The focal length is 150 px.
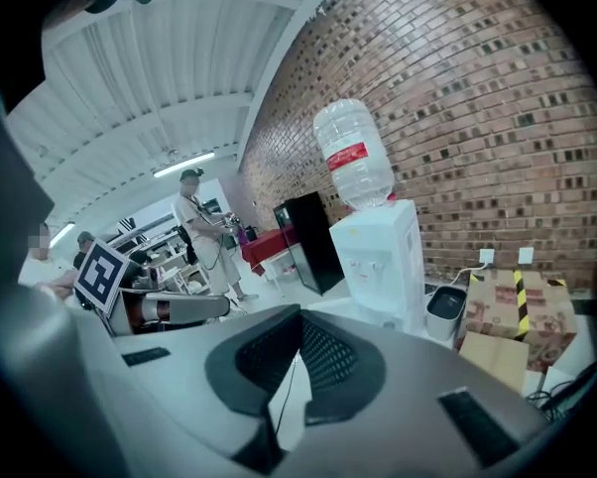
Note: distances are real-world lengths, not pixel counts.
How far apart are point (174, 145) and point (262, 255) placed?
2.59m

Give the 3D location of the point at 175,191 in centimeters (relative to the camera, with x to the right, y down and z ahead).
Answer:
(-304.7, -113.2, 296.9)

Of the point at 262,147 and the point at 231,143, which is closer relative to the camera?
the point at 262,147

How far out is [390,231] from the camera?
422mm

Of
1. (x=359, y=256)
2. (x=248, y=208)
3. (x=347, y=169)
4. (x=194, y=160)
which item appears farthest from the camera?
(x=248, y=208)

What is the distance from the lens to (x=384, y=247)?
458mm

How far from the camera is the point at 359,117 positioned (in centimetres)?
40.6

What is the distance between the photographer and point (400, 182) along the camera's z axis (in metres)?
0.79

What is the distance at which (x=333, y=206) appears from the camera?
54.42 inches

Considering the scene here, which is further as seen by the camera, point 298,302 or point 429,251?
point 298,302

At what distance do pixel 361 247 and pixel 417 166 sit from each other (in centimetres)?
62.7

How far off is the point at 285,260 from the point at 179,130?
262.7 cm

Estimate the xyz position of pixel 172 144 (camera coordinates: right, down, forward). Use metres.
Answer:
(-2.214, -1.626, 1.858)

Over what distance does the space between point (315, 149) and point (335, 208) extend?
1.900 feet

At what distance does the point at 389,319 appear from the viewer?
573 mm

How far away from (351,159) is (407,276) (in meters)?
0.47

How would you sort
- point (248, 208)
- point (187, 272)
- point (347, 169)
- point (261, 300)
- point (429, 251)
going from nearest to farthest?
point (347, 169), point (429, 251), point (261, 300), point (187, 272), point (248, 208)

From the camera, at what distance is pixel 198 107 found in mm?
1361

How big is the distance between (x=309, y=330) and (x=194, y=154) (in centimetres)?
377.7

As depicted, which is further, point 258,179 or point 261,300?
point 258,179

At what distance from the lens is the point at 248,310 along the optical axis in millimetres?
1740

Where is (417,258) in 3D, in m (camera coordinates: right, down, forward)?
(0.503, 0.087, 0.537)

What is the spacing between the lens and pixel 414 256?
1.690 ft
